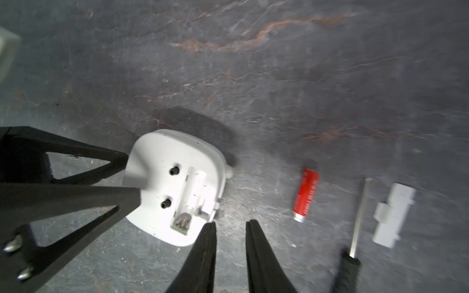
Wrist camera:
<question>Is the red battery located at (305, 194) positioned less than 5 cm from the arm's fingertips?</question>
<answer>No.</answer>
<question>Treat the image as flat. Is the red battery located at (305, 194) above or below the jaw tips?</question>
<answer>Above.</answer>
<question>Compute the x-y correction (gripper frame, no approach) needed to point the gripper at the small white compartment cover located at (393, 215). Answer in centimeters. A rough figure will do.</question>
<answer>Right 15 cm, down 4 cm.</answer>
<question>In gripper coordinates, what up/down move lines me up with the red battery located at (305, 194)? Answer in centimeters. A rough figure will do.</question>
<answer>Down 2 cm.</answer>
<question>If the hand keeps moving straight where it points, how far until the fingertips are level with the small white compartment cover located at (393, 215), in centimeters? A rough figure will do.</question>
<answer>Approx. 5 cm.</answer>
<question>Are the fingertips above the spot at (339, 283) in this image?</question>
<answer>Yes.</answer>
